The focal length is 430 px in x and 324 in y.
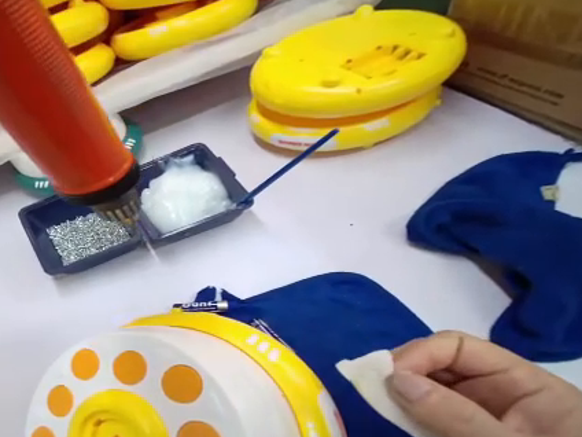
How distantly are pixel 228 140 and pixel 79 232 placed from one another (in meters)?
0.269

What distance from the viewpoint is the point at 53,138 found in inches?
5.89

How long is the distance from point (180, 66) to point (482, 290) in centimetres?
40.9

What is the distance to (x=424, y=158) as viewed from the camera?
0.505 m

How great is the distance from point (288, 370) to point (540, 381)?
96mm

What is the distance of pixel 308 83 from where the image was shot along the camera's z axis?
45.7 centimetres

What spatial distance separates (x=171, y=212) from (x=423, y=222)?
8.48 inches

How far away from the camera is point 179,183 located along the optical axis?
452 mm

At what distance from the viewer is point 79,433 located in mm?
187

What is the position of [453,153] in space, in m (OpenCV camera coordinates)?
(0.142, -0.077, 0.509)

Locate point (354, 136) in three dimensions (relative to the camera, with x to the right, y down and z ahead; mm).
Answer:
(54, -105, 495)

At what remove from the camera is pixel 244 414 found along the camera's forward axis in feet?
0.579

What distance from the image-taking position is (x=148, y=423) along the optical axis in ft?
0.605

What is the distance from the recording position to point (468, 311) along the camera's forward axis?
36.8 cm

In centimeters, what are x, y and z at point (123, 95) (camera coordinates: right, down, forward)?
(-18.6, -18.8, 49.1)

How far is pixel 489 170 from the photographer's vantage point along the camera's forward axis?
0.463 metres
